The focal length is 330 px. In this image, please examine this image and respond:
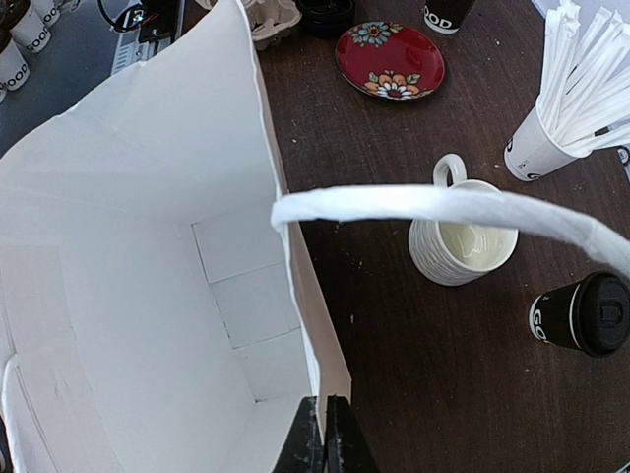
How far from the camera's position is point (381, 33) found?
1.435 ft

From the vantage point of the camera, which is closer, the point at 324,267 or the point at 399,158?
the point at 324,267

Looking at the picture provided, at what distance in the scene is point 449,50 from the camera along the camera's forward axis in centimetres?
44.3

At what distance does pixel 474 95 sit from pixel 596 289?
0.316m

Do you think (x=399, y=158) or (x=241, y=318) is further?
(x=399, y=158)

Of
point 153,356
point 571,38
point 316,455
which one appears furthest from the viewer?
point 571,38

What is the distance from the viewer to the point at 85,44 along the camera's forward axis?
46.5 cm

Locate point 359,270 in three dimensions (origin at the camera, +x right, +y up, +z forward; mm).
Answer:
(44, -40, 367)

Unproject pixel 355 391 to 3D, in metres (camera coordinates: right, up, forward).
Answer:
(0.039, -0.171, 0.336)

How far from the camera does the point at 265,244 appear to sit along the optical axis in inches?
13.94

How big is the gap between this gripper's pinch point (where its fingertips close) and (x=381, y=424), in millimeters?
289

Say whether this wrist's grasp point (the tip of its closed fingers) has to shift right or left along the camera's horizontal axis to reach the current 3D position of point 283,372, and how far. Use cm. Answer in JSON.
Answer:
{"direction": "left", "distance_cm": 4.0}

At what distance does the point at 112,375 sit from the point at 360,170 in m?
0.334

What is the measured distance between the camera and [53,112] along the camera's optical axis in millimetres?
428

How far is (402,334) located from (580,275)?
272mm

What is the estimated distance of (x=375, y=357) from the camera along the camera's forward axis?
0.344m

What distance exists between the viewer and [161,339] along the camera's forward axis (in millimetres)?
195

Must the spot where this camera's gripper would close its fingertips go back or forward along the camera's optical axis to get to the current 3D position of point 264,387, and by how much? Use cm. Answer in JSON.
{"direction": "forward", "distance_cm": 22.8}

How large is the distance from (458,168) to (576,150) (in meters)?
0.150

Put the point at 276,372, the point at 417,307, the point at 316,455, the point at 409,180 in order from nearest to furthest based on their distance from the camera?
the point at 316,455 < the point at 276,372 < the point at 417,307 < the point at 409,180

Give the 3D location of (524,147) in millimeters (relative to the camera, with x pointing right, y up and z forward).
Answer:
(244, 104, 339)

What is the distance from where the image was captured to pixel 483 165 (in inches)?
15.60

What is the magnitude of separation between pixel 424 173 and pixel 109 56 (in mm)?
557

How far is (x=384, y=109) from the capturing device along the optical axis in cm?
41.5

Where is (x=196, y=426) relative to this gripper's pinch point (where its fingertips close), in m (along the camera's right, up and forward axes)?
(-0.086, -0.076, 0.100)

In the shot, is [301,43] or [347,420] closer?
[347,420]

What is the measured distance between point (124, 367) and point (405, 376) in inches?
11.32
